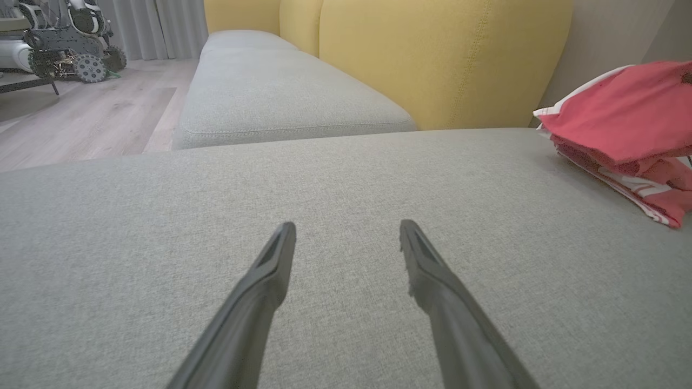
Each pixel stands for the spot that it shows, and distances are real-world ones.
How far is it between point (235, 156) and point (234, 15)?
2551 mm

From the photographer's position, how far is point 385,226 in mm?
229

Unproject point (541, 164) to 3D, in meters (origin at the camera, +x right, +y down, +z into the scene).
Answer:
(0.275, -0.060, 0.364)

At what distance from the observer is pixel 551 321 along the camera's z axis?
0.573ft

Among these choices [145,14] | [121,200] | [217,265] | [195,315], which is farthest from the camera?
[145,14]

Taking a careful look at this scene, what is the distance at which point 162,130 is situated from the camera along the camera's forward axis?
127.9 cm

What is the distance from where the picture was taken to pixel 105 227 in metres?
0.208

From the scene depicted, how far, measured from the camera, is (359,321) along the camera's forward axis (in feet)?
0.533

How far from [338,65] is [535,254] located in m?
1.189

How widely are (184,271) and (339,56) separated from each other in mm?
1204

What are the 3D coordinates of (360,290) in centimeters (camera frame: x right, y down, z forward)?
(1.0, 5.7, 17.9)

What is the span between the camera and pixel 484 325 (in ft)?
0.202

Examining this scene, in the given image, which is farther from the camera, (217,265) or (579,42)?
(579,42)

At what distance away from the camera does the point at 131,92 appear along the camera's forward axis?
5.721 feet

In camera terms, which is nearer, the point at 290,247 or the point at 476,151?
the point at 290,247

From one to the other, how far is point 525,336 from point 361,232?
131 mm

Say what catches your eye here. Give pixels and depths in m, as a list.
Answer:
- wheeled machine (70, 48): 1.884 m
- jersey (621, 119): 0.321 m

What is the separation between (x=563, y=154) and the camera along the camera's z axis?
1.220 ft
